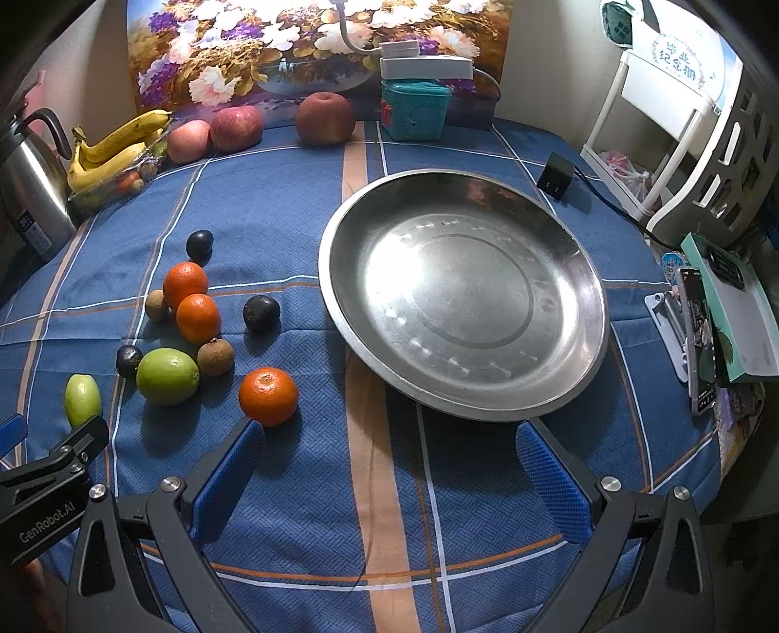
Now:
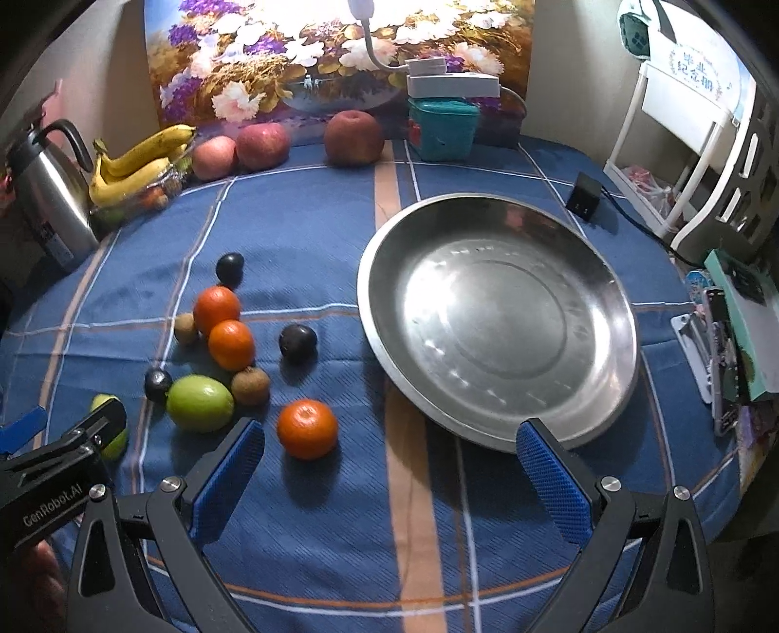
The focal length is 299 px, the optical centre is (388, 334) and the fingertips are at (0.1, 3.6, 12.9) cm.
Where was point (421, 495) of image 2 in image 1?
[382, 464]
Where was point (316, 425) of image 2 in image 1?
[276, 391]
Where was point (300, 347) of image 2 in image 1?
[263, 317]
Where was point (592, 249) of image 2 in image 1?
[560, 224]
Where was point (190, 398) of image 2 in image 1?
[158, 370]
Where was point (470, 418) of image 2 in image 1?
[432, 386]
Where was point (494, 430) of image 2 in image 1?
[457, 398]
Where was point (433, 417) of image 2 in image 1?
[394, 384]
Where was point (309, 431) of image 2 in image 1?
[269, 397]
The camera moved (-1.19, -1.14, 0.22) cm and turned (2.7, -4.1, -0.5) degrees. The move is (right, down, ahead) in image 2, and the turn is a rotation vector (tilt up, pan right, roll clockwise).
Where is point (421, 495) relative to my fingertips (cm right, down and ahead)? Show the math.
Match in image 1: (382, 464)
Lens distortion: too large to triangulate
Depth by eye: about 15.8 cm
Right of the camera: about 2.0 cm
Down from the camera: about 9.5 cm
Offset = (right, down, depth) - fingertips = (2.0, 9.5, 15.8) - (0.1, 3.6, 12.9) = (1.9, 5.9, 2.9) cm
Would the fingertips close on that exact spot? no
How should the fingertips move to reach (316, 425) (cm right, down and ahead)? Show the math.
Match in image 1: (276, 391)
Lens distortion: small
With the camera's turn undone = (276, 391) rotated by (-2.7, 4.1, 0.5) degrees = (298, 403)
Disparity in y = 403 - 425 = -22 px
Pixels from centre = 403 - 334 = 69 px
Depth = (focal length * move down - pixels from centre * move ahead) / disparity = (299 * (-1.14) - 69 * 0.22) / (-22) = (-340.86 - 15.18) / (-22) = -356.04 / (-22) = 16.2 cm
Right of the camera: about -4.1 cm
Down from the camera: about 5.2 cm
Offset = (right, down, depth) - fingertips = (-4.1, 5.2, 16.2) - (0.1, 3.6, 12.9) = (-4.2, 1.6, 3.3) cm
Would the fingertips close on that exact spot? no
